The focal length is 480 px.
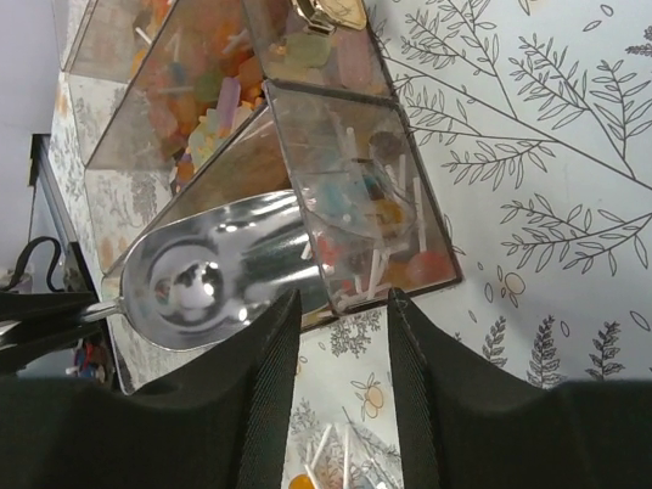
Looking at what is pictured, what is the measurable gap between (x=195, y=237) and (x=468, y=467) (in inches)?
7.10

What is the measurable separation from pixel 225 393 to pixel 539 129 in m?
0.135

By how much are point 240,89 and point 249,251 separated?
10.5 cm

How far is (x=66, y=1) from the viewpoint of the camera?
1.872 feet

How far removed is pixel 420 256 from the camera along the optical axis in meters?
0.173

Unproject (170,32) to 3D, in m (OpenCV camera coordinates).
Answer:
(-0.079, -0.108, 0.244)

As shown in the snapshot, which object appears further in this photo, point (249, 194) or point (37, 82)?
point (37, 82)

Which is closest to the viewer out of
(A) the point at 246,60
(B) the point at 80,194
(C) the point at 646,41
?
(C) the point at 646,41

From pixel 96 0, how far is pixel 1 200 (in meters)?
0.575

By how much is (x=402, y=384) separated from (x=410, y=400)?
12 millimetres

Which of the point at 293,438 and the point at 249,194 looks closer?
the point at 249,194

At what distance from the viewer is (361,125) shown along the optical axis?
0.581 feet

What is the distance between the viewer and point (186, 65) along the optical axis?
0.931 ft

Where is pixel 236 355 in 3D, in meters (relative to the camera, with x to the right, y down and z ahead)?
(-0.017, 0.021, 0.092)

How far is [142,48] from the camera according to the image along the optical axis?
338mm

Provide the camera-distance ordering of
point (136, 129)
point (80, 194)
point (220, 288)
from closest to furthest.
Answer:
point (220, 288), point (136, 129), point (80, 194)

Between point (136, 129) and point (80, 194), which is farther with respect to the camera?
point (80, 194)

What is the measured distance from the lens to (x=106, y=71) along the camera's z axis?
365mm

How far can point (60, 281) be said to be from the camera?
2.111 ft

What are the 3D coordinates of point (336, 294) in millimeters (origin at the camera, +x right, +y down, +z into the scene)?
(3, 15, 140)

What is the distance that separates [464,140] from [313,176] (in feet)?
0.212

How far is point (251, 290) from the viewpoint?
0.689 feet

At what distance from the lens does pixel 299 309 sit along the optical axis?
0.135 meters
